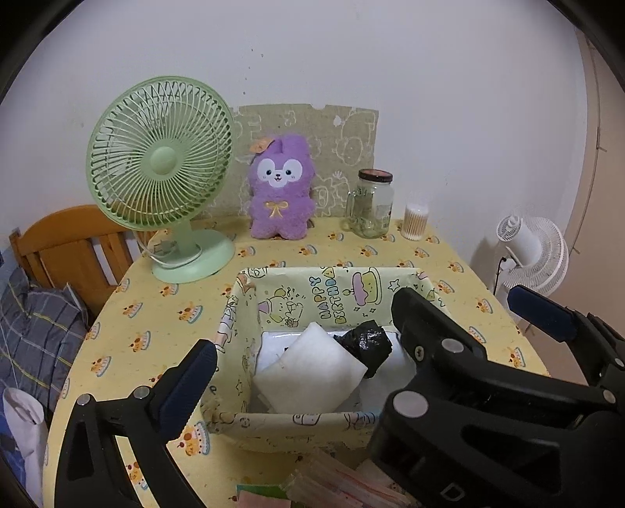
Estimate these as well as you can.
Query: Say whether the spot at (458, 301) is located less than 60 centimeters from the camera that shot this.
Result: Yes.
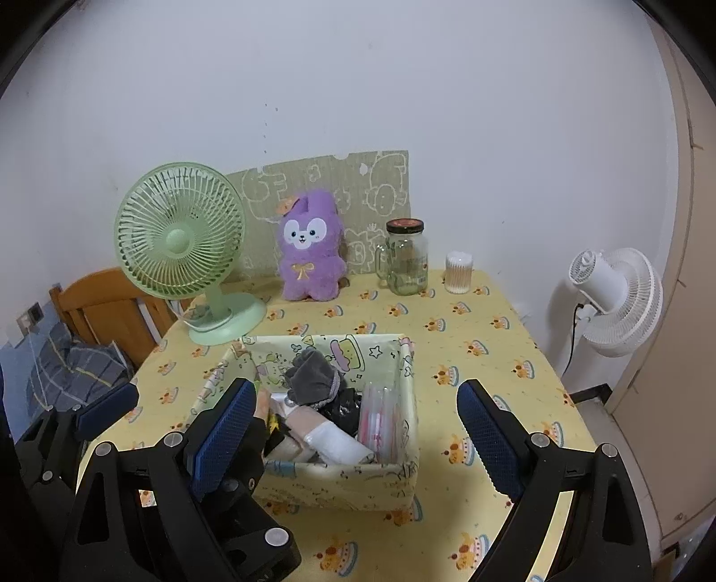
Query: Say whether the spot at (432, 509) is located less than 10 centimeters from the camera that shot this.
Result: No.
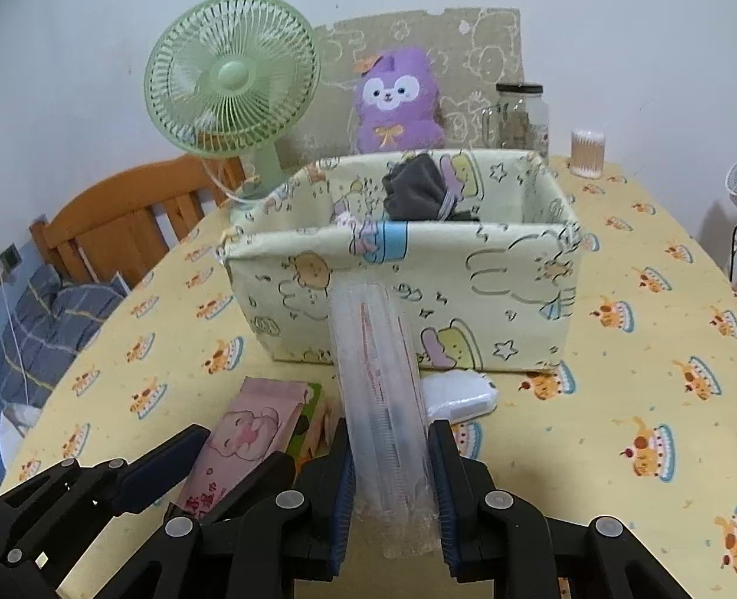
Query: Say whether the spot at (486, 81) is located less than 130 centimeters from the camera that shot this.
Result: Yes.
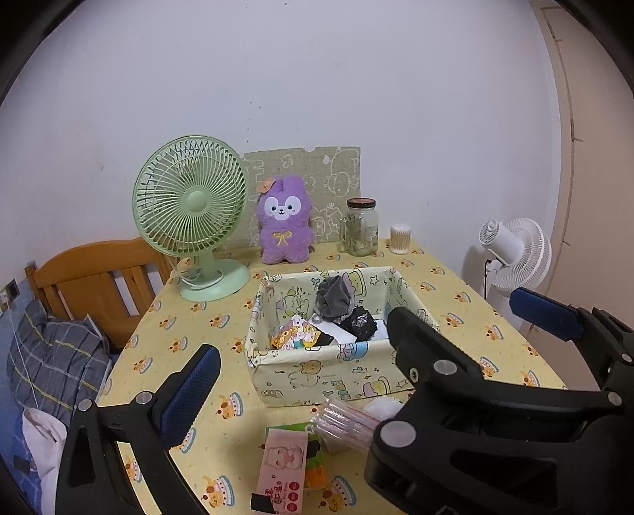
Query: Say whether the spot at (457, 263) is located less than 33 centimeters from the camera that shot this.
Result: No.
